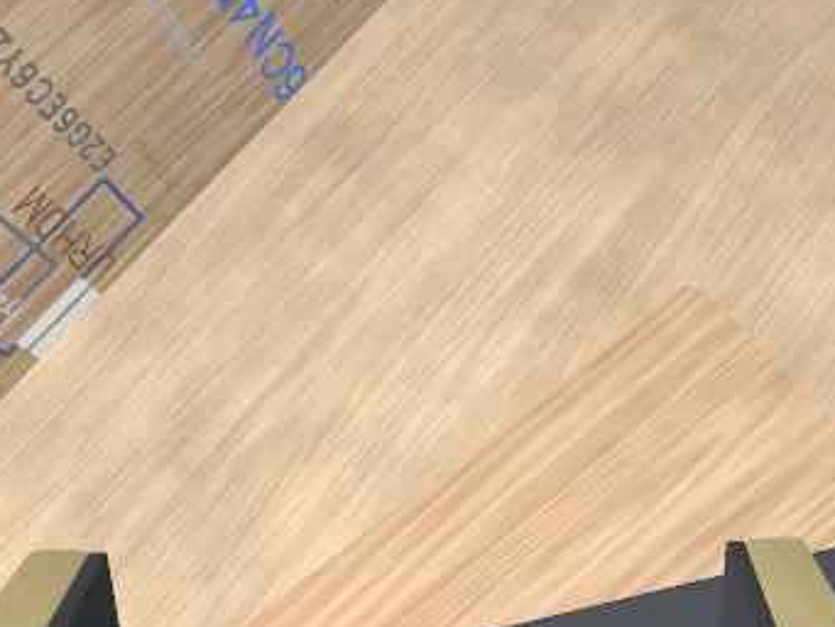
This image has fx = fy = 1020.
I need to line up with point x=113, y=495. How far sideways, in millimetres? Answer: For point x=113, y=495: 176 millimetres to the left.
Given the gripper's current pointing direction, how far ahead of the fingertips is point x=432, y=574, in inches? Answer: Something like 10.6 inches.
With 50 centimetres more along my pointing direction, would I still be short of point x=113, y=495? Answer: no
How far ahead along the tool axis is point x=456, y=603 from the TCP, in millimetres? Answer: About 257 millimetres, forward only.
